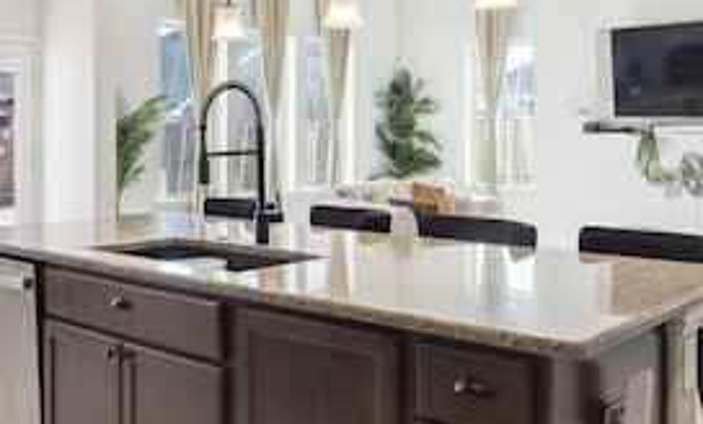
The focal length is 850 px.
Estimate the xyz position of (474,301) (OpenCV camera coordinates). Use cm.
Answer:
(26, 19, 185)

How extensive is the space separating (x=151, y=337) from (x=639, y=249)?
1.52 metres

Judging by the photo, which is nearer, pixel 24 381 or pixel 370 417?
pixel 370 417

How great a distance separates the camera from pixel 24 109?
656 centimetres

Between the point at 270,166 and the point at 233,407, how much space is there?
6.62 m

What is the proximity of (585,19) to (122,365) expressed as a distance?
282 inches

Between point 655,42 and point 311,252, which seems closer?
point 311,252

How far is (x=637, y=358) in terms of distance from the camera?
1.90 metres

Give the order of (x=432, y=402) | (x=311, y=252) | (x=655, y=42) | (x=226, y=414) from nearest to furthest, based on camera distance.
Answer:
(x=432, y=402) → (x=226, y=414) → (x=311, y=252) → (x=655, y=42)

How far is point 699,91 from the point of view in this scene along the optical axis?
25.6 ft

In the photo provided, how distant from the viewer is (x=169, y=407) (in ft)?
7.38

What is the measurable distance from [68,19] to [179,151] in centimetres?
160

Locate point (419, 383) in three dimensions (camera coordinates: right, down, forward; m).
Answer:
(0.13, 0.34, 1.73)

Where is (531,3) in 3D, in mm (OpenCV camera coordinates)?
(1834, -2152, 8836)

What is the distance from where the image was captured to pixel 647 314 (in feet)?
5.79

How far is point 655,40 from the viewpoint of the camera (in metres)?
7.99

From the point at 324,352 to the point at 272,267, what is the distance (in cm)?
55

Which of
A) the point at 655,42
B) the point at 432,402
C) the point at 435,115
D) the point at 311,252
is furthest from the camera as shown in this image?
the point at 435,115

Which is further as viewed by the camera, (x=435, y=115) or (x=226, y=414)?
(x=435, y=115)

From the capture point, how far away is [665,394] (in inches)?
79.9

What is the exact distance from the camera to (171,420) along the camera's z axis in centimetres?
225

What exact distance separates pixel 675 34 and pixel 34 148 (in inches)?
225

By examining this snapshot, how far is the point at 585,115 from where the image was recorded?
335 inches
